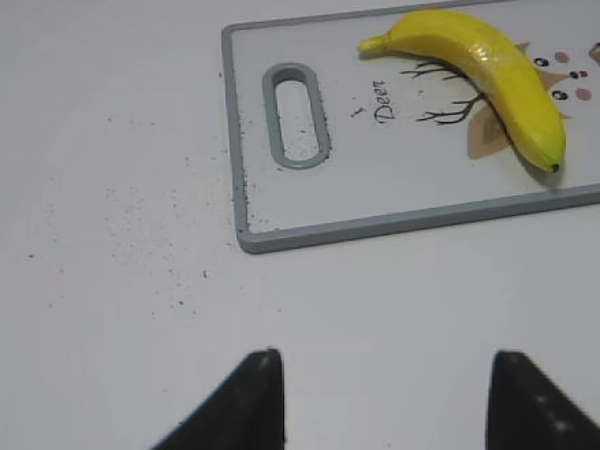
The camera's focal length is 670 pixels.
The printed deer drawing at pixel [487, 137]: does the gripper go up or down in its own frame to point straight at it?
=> The gripper should go down.
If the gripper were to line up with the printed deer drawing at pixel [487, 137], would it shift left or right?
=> Going by the photo, right.
